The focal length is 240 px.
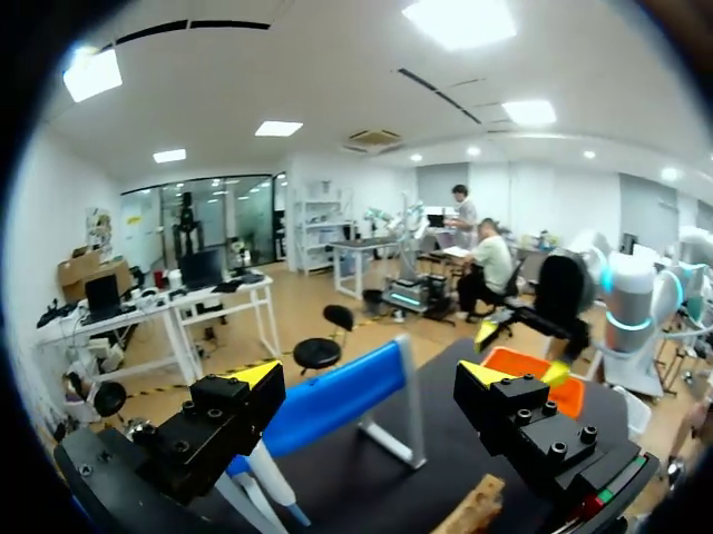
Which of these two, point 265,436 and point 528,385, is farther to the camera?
point 265,436

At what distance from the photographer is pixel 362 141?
3.95 m

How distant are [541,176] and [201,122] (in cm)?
594.8

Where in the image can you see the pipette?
[274, 476]

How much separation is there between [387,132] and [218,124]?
2713mm

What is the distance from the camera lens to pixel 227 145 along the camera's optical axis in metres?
3.24

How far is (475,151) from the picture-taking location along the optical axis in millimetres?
3909

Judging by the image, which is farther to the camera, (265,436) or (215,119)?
(215,119)

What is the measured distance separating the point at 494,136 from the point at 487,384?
13.383 ft

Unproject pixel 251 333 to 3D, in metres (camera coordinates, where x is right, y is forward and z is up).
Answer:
(-1.272, 2.319, -0.605)

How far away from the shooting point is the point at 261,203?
5.15 m

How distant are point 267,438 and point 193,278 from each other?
6.248 ft

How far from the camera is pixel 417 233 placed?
311.8 cm

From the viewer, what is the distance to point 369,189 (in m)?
5.39

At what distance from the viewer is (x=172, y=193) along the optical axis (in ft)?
12.05

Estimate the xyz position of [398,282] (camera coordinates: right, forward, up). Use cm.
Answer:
(37.7, 289.5, -5.0)

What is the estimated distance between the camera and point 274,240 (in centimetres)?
550.7
